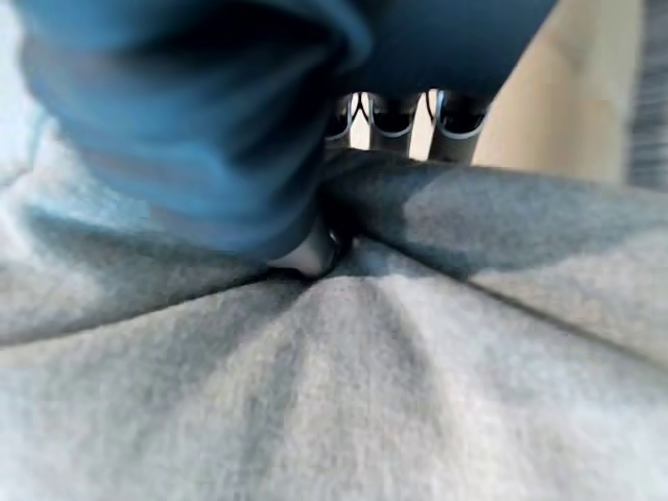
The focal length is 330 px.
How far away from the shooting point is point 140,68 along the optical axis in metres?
0.04

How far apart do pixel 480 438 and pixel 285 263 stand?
57mm

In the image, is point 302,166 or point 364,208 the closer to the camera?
point 302,166

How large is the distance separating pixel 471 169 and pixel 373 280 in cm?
3.5

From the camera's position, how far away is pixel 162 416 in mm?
70

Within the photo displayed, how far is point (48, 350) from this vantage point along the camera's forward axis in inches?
2.80

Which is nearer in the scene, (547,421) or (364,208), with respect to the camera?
(547,421)

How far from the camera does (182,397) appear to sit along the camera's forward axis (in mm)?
74

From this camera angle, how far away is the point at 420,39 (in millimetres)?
62

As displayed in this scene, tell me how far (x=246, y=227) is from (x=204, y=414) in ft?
0.14

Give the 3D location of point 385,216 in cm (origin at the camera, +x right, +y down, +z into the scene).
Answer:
(1.7, -1.3, 8.5)

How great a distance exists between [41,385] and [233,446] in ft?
0.14

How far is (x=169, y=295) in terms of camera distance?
3.23 inches

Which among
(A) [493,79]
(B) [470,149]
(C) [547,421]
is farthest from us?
(B) [470,149]

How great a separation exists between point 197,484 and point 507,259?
0.08 metres

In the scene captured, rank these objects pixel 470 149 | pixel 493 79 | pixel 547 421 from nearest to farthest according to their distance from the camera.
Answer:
pixel 547 421 < pixel 493 79 < pixel 470 149

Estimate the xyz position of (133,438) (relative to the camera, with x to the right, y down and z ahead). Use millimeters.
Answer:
(-38, 35, 67)

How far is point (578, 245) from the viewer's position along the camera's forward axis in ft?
0.23

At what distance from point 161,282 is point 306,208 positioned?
4.0 cm

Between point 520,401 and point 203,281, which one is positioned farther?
point 203,281

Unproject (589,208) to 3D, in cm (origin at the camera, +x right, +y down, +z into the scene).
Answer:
(5.6, -1.2, 6.9)

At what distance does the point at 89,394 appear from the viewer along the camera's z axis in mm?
68

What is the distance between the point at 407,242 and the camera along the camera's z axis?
0.273ft
